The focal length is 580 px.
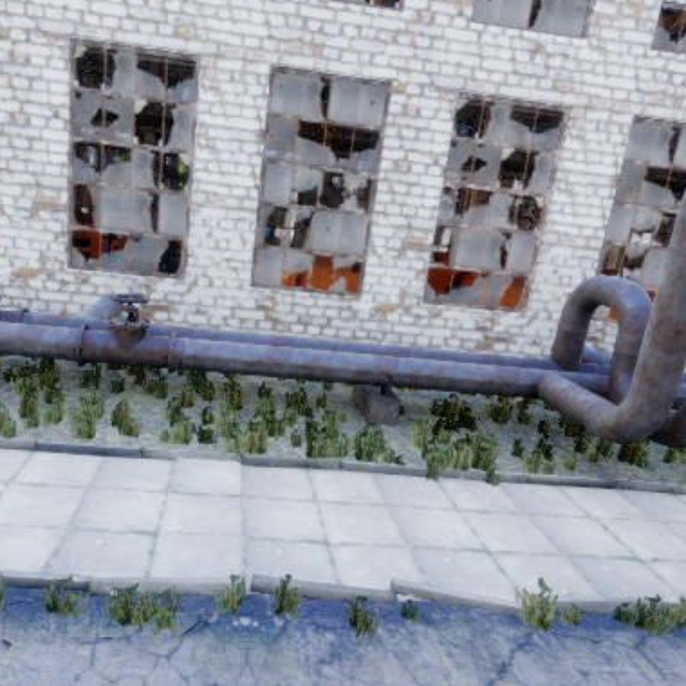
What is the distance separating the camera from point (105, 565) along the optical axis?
5681 millimetres

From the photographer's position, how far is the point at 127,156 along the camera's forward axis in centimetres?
7733

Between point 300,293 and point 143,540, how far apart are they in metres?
9.28

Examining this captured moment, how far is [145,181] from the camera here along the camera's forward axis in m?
29.6

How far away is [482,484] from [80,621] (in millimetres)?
6204

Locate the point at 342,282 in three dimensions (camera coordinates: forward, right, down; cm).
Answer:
(1784, -12, -182)

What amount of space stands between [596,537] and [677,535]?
4.36 feet

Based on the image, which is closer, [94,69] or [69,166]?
[69,166]

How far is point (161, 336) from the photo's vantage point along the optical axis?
33.6 feet

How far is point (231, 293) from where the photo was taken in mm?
14431

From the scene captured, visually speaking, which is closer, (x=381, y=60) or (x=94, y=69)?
(x=381, y=60)

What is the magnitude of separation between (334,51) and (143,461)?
34.2 feet

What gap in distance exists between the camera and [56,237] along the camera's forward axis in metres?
13.4

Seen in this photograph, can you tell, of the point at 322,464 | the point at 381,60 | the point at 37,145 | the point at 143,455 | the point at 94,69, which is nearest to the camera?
the point at 143,455

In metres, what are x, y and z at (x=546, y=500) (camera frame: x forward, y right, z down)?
(8.92, 2.98, 2.38)

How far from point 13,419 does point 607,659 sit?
863 cm

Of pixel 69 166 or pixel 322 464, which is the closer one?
pixel 322 464

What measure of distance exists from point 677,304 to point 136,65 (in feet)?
94.9

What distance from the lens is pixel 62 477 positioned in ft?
23.9

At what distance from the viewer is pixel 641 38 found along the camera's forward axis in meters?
14.9

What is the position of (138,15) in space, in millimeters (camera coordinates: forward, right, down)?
(12674, -4601, -7262)

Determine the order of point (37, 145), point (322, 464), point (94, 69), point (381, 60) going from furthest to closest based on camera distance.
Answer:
point (94, 69) > point (381, 60) > point (37, 145) > point (322, 464)

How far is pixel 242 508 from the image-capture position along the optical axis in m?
7.27
